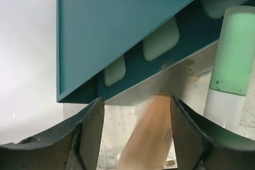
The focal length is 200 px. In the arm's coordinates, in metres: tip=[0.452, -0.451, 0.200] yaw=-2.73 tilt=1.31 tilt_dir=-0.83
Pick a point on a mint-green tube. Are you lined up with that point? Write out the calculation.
Mint-green tube: at (236, 52)
Spot straight below the gripper: (243, 114)
Error right in the image ≈ 0.049 m, ignoring height (the point only appears left of the landing spot because of the viewpoint)
Error up in the image ≈ 0.040 m
Image right, in the arm's axes = (cos(yaw), sin(yaw)) = (cos(-2.73), sin(-2.73)) = (-0.916, -0.400)
Image up, in the arm's axes = (-sin(yaw), cos(yaw)) = (0.400, -0.916)
Move = error right × image right + error up × image up = 0.049 × (-0.916, -0.400) + 0.040 × (0.400, -0.916) = (-0.029, -0.056) m
Target = tip + move = (0.452, -0.451) + (-0.029, -0.056) = (0.423, -0.507) m
Distance to move = √((-0.029)² + (-0.056)²) = 0.063 m
Lined up (within 0.02 m)? 0.063 ≥ 0.02, so no
